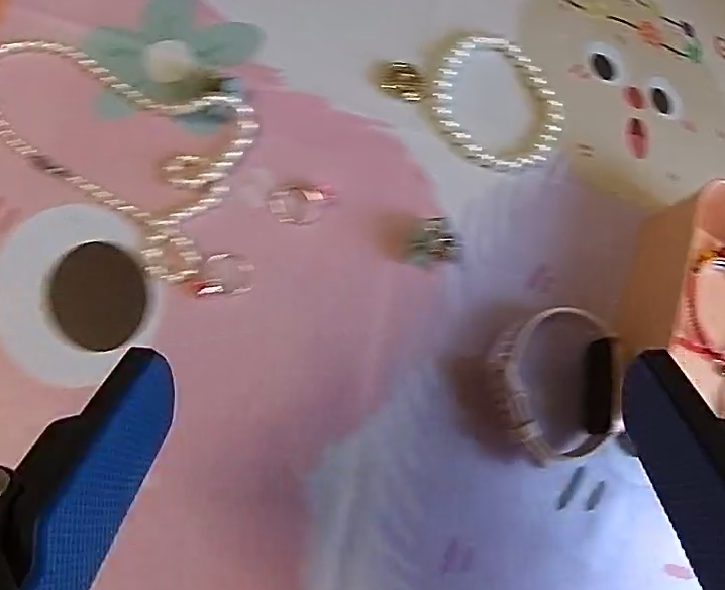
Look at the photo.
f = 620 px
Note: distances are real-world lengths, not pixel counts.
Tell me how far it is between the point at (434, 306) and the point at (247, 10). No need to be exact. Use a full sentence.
The distance from the point at (434, 306) to the point at (247, 10) is 158 mm.

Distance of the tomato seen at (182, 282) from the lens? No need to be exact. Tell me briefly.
There isn't a tomato in this view.

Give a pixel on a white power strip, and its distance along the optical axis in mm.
I don't see a white power strip.

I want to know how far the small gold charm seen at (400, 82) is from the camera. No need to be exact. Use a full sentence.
The camera sees the small gold charm seen at (400, 82) at a depth of 276 mm.

